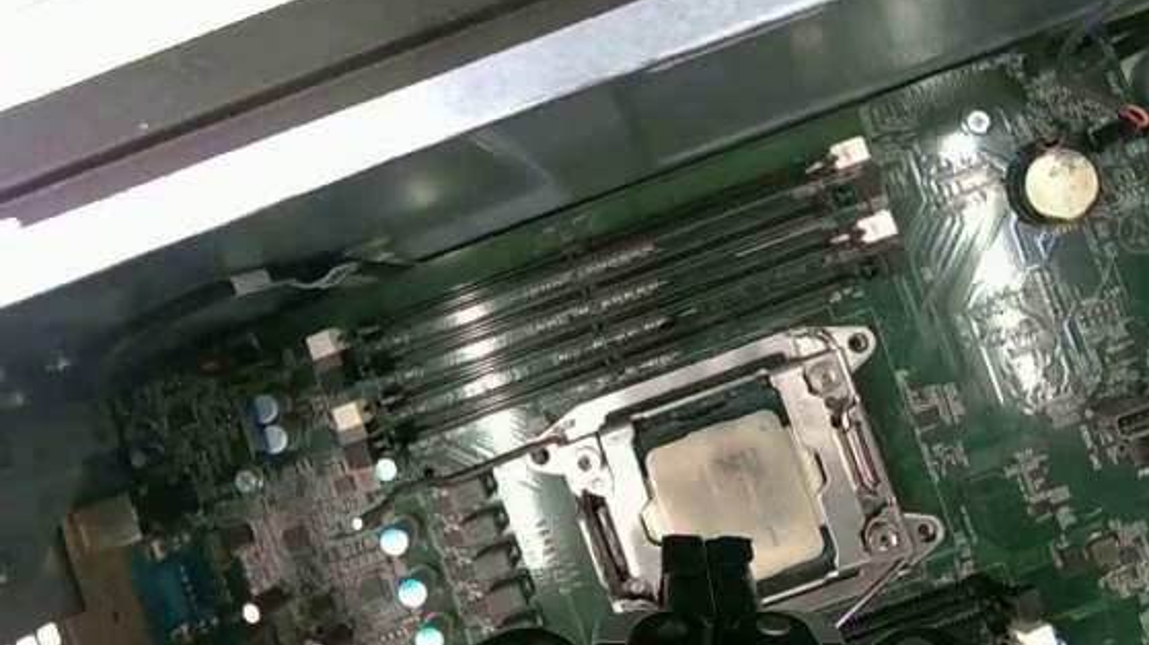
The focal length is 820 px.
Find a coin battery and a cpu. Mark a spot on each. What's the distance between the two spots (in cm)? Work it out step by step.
Coin battery: at (1059, 183), depth ≈ 22.0 cm
Cpu: at (720, 477), depth ≈ 21.9 cm
Offset in the image plane ≈ 12.2 cm
Depth offset = 22.0 - 21.9 = 0.1 cm
Straight-line distance = sqrt(offset in the image plane^2 + depth offset^2) = sqrt(12.2^2 + 0.1^2) = 12.2 cm
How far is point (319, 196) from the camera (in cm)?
8.5
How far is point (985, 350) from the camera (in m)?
0.226
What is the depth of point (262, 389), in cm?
23.2
